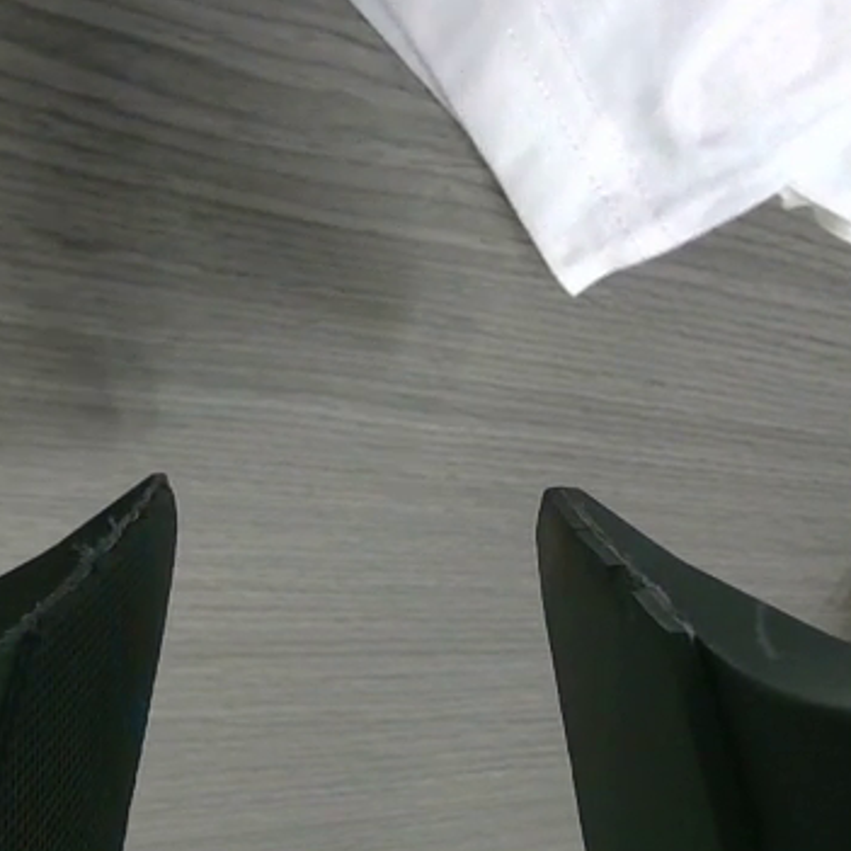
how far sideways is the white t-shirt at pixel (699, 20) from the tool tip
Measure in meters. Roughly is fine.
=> right by 0.05
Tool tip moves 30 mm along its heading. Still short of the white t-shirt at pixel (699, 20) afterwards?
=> yep
